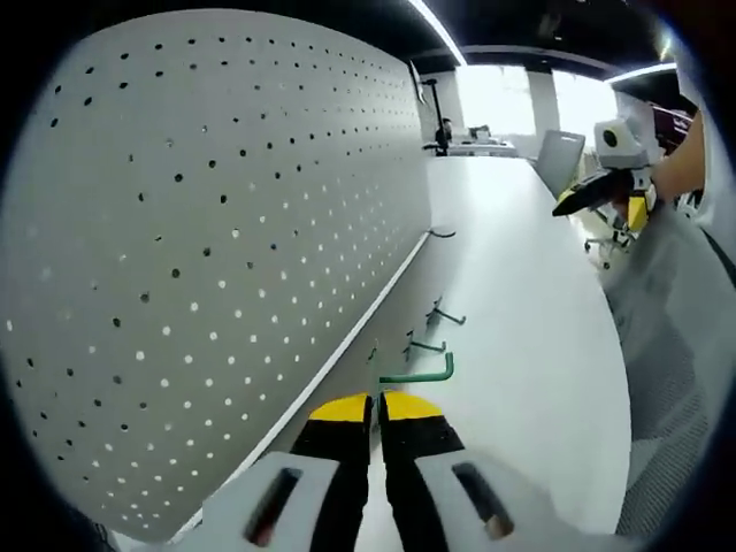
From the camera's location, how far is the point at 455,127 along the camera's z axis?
4.201m

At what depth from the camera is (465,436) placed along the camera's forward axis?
16.9 centimetres

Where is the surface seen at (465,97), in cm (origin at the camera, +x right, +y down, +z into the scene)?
(198.5, -387.9, 376.3)

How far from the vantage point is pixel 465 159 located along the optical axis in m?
1.487

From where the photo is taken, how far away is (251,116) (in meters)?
0.132

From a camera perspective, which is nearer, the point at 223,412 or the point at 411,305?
the point at 223,412

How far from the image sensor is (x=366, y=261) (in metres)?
0.306

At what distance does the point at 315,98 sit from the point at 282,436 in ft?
1.084

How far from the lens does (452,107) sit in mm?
3991

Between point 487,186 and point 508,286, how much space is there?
0.631m

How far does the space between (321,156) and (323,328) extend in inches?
6.80

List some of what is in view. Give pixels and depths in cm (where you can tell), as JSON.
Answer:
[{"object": "dark hook", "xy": [437, 235], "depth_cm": 49.8}, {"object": "white table", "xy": [518, 299], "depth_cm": 29.4}, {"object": "white pegboard", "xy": [207, 230], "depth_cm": 12.8}, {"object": "green hook", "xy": [420, 377]}]

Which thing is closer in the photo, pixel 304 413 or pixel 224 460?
pixel 224 460

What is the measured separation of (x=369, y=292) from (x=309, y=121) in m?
0.221

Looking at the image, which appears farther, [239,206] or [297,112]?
[297,112]

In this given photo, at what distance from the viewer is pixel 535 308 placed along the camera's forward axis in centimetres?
27.1

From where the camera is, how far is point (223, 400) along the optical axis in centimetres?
14.7

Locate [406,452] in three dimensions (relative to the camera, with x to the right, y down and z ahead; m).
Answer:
(0.010, 0.050, 0.058)
